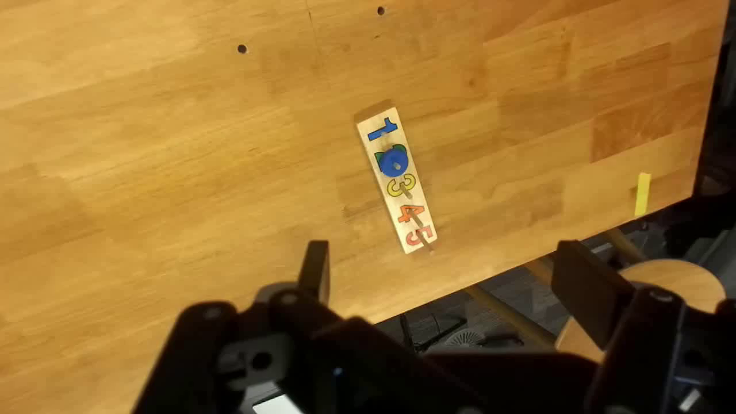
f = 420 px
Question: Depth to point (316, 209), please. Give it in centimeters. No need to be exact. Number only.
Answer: 55

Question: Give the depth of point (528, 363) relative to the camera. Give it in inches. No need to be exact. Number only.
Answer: 4

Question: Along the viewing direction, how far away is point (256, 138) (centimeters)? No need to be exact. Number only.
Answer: 49

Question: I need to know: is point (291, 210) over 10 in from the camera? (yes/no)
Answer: yes

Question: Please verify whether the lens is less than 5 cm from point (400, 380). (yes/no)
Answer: no

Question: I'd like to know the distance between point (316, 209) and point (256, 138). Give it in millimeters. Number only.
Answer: 121

